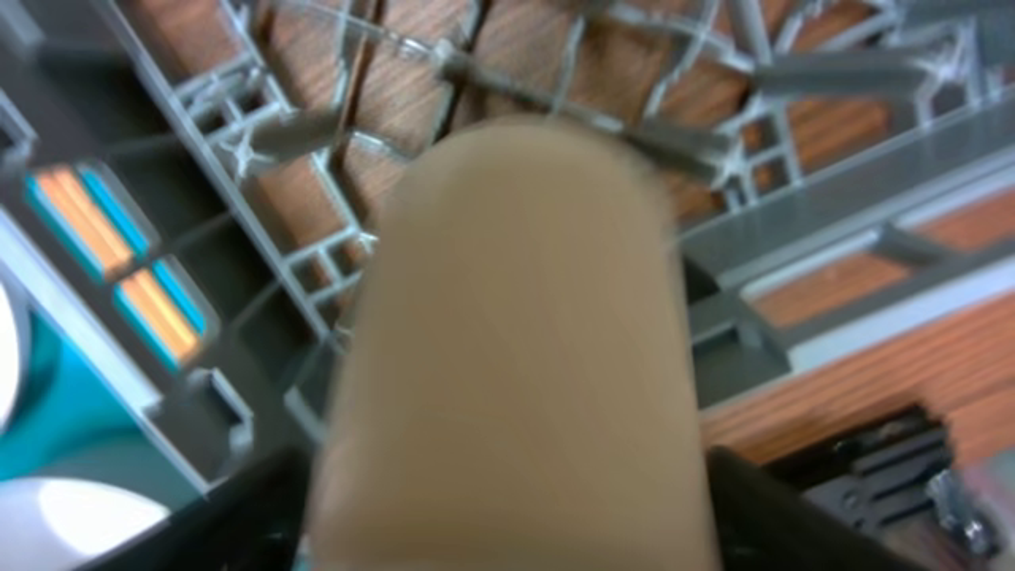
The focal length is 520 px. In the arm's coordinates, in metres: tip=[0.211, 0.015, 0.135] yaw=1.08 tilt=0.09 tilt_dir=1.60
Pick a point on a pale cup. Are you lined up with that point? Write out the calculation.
Pale cup: pixel (524, 332)
Going straight down, the gripper lands at: (481, 248)
Error right in the picture ≈ 0.004 m
Error up in the picture ≈ 0.031 m, ignoring height (the point only appears below the landing spot because of the viewpoint)
Picture right, in the arm's axes = (cos(yaw), sin(yaw)) = (cos(1.08), sin(1.08)) = (0.471, 0.882)
Picture up, in the arm's axes = (-sin(yaw), cos(yaw)) = (-0.882, 0.471)
Move = error right × picture right + error up × picture up = 0.004 × (0.471, 0.882) + 0.031 × (-0.882, 0.471) = (-0.025, 0.018) m
Goal = tip + move = (0.211, 0.015) + (-0.025, 0.018) = (0.186, 0.033) m
Distance to move = √((-0.025)² + 0.018²) = 0.031 m
Lined up (within 0.02 m)? 0.031 ≥ 0.02, so no
